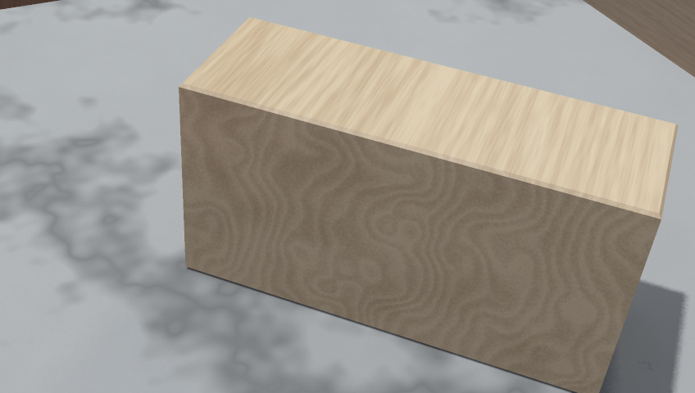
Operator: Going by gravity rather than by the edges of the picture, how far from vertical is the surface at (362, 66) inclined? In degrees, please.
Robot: 90°
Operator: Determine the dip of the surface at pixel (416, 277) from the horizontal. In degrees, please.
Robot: 90°
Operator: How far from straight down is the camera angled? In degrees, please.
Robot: 52°
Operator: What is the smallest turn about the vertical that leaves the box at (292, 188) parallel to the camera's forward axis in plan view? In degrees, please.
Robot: 73°
